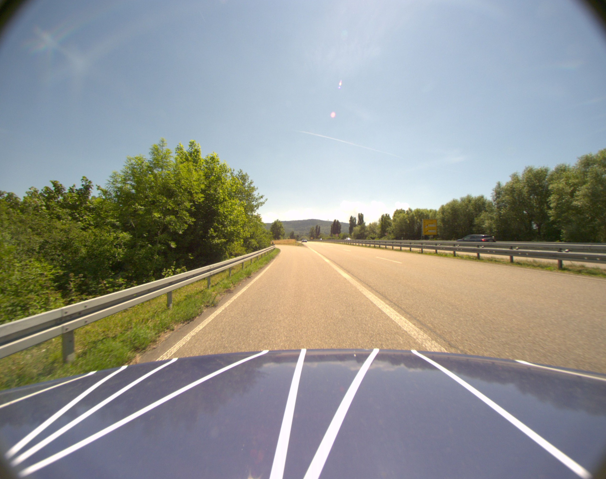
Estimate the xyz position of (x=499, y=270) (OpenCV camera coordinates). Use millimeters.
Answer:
(8799, 1383, 9517)

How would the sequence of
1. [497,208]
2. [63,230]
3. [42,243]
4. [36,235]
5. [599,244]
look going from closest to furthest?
[42,243], [36,235], [63,230], [599,244], [497,208]

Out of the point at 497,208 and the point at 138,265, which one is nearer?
the point at 138,265

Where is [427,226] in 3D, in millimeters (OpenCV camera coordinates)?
(25889, -2650, 44335)

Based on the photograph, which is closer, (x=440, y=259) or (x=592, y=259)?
(x=592, y=259)

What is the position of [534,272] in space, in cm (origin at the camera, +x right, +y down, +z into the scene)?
(955, 138, 877)

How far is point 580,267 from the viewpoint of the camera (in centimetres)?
879

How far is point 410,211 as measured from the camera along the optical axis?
5958 centimetres

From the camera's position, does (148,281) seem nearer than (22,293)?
No

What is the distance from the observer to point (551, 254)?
30.5 feet

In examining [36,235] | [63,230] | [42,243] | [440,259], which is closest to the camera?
[42,243]

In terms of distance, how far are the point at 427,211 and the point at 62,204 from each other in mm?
63376

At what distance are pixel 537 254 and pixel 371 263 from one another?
724cm

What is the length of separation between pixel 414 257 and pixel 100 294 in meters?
17.2

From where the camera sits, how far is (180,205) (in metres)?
7.60

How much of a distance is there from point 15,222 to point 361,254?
19310mm

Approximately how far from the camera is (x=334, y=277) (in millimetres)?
8806

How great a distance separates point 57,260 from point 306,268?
9175mm

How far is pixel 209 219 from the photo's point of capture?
35.8ft

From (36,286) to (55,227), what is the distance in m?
4.06

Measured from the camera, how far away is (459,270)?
31.8 ft

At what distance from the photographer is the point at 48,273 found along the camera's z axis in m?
4.88

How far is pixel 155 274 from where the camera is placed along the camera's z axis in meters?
8.21
